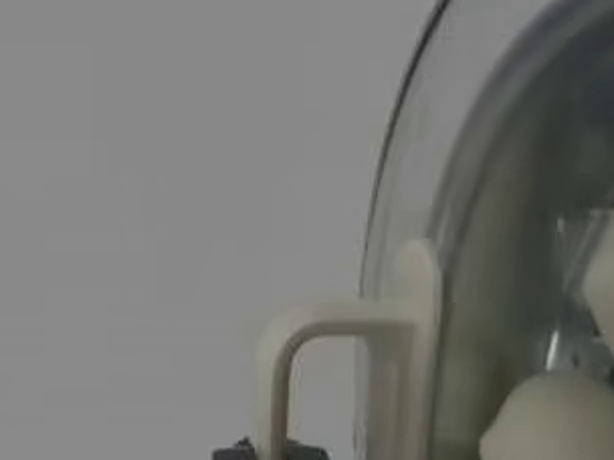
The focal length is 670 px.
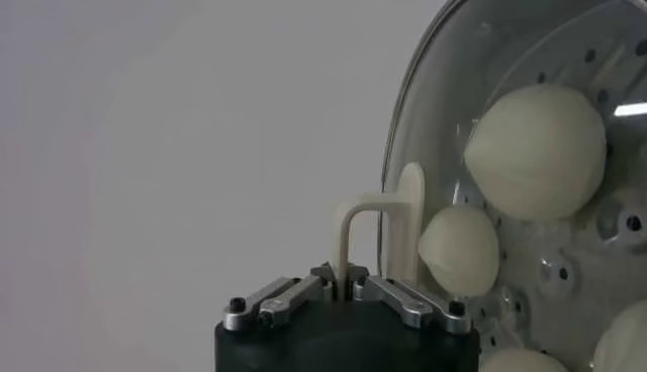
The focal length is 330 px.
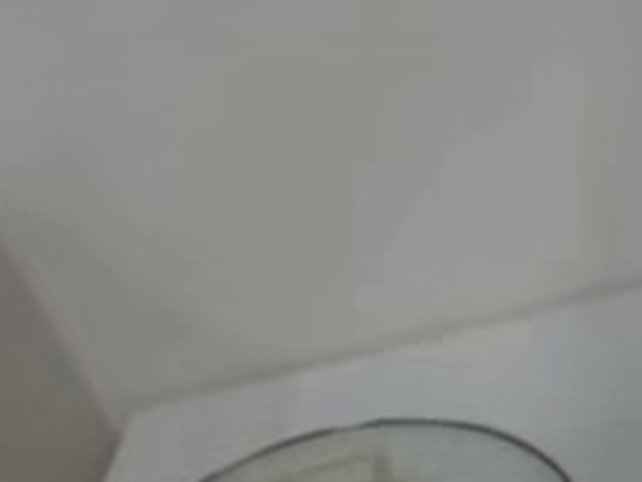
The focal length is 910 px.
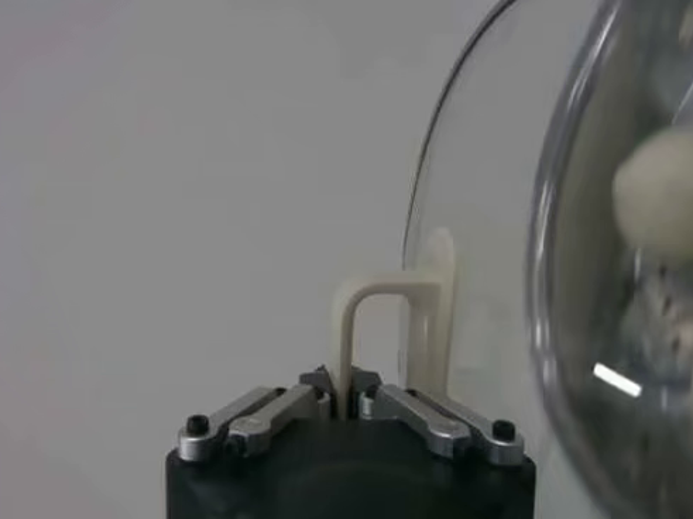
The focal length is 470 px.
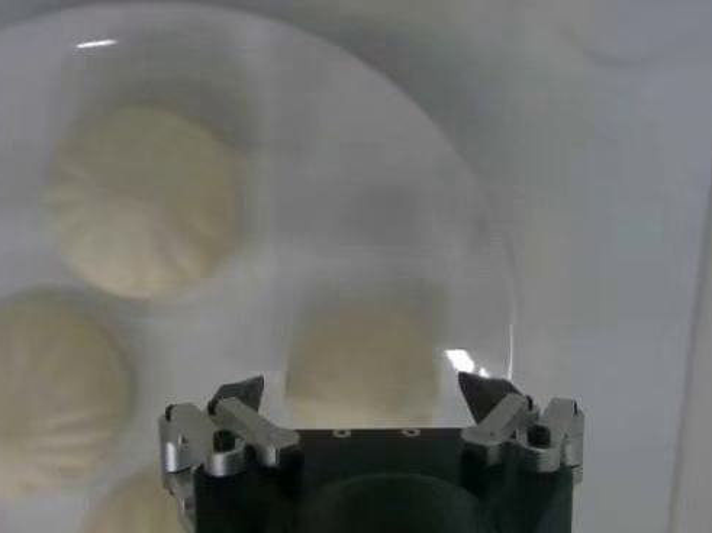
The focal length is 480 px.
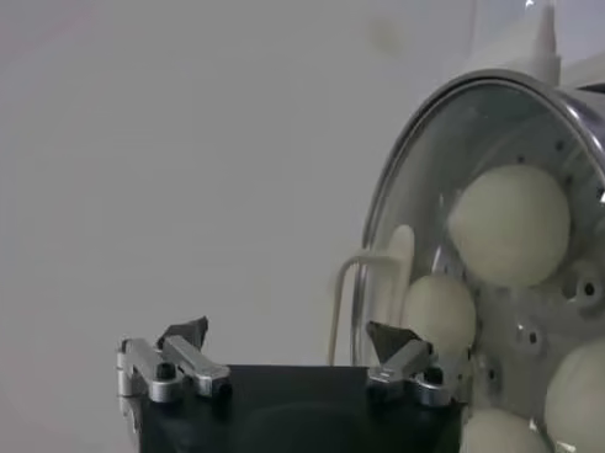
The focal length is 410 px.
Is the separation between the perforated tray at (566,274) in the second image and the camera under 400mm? Yes
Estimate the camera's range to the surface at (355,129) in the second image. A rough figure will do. Approximately 536mm
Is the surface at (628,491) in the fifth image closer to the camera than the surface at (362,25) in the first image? Yes
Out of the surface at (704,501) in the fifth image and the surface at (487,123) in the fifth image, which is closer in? The surface at (487,123) in the fifth image
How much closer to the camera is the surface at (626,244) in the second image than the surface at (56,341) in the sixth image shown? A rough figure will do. 390mm
